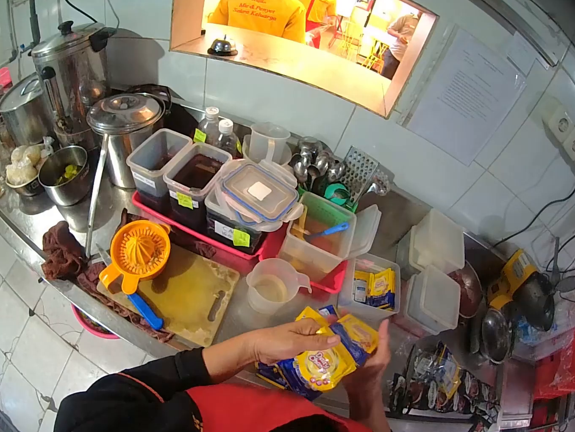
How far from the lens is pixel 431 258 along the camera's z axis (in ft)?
2.09

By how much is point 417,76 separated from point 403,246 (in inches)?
19.36

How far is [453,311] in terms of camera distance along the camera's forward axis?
53.9cm

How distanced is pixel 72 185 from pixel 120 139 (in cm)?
19.5

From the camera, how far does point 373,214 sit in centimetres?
63.2

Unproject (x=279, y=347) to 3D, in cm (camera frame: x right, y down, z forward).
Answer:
(-0.7, 16.1, 29.2)

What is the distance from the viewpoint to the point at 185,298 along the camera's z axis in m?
0.52

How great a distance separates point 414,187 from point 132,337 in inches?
32.23

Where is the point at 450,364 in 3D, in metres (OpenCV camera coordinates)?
(0.465, 0.397, 0.533)

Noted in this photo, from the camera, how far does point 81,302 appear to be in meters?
0.42

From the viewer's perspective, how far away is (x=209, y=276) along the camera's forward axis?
1.839 ft

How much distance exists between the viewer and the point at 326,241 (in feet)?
2.17

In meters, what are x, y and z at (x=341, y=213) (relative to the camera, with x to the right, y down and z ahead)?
(0.129, -0.006, 0.618)

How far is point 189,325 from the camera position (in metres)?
0.48

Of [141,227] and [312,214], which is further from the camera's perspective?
[312,214]

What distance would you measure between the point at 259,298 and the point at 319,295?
0.586ft

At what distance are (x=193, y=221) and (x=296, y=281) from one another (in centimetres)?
26.5

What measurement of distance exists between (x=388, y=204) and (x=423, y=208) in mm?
247

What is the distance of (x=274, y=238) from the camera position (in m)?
0.63
